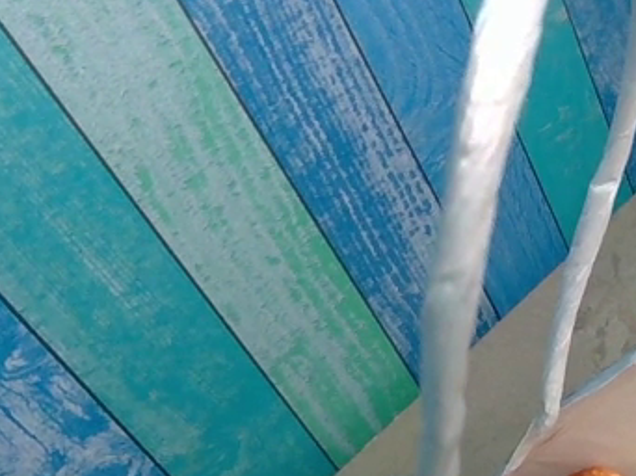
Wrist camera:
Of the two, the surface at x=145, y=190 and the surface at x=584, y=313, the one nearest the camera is the surface at x=145, y=190.
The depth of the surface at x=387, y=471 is 53 cm.
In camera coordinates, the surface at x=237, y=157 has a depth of 50 cm.
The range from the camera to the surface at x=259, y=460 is 55 cm.
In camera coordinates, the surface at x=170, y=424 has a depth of 52 cm.
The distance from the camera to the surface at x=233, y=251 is 51 cm.
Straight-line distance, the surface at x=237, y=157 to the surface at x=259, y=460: 23 cm.
